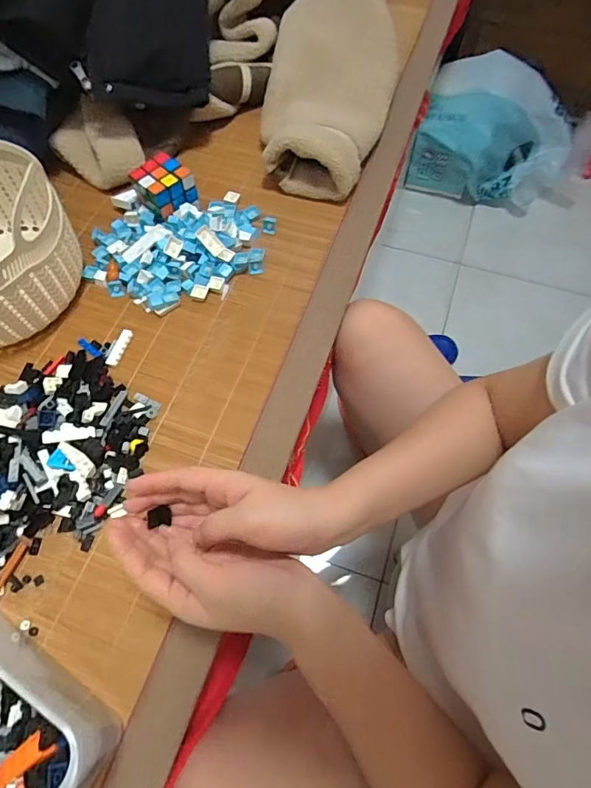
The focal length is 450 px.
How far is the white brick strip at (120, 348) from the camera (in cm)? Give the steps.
Edge pixels: (128, 329), (108, 366)
Real size ≈ 4.8 cm
Size in pixels = √((128 − 108)² + (366 − 329)²) = 42 px
Depth = focal length × real size / size in pixels = 450 × 4.8 / 42 = 51.4 cm
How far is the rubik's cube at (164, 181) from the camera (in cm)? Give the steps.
Edge pixels: (148, 158), (178, 208)
Real size ≈ 7.7 cm
Size in pixels = √((178 − 148)² + (208 − 158)²) = 58 px
Depth = focal length × real size / size in pixels = 450 × 7.7 / 58 = 59.7 cm
